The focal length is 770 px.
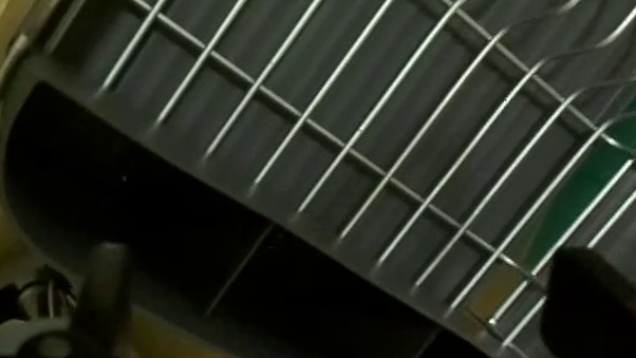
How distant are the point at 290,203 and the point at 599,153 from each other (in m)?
0.175

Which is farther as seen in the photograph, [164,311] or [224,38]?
[224,38]

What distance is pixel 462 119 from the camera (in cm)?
43.6

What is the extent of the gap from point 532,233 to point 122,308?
0.368m

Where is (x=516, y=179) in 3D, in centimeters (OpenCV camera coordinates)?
(10.9, 0.0, 46.1)

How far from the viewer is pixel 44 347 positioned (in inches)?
4.25

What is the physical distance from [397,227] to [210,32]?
15.7cm

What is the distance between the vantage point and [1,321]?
0.379 metres

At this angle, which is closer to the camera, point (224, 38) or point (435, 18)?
point (224, 38)

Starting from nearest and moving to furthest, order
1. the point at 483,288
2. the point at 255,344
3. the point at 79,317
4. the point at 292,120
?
the point at 79,317 → the point at 255,344 → the point at 292,120 → the point at 483,288

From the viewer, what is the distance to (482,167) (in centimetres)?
45.2

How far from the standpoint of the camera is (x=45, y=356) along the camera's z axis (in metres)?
0.106

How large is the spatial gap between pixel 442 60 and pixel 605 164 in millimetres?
112

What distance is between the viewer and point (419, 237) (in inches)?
17.89

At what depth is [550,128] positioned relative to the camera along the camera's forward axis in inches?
18.00

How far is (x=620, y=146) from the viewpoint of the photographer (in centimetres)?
45.0

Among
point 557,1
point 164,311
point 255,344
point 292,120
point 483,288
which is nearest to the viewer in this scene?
point 164,311

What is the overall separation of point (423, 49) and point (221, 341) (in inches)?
7.43

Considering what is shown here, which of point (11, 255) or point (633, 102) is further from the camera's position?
point (633, 102)

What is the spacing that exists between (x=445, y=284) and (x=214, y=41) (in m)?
0.205

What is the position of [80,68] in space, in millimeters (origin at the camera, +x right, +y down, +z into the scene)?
(-109, -51, 346)

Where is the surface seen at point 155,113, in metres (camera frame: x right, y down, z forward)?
(-0.079, -0.032, 0.370)

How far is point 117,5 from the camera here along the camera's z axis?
1.119 feet
